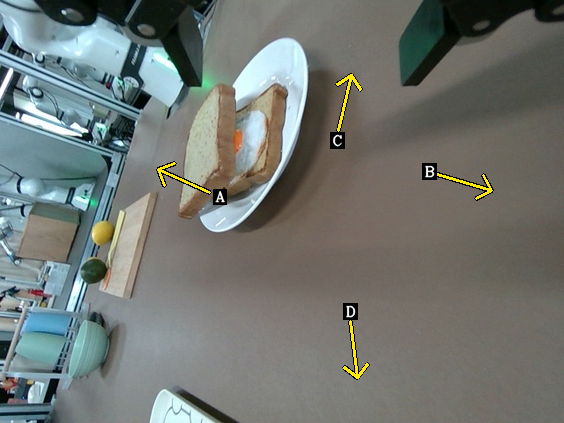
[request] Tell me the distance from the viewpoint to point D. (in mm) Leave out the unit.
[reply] 207
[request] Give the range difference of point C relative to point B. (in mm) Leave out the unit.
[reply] 126
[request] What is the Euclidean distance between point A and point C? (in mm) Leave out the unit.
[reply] 658
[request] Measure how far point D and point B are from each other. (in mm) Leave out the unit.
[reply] 132
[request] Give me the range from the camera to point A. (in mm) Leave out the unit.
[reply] 847
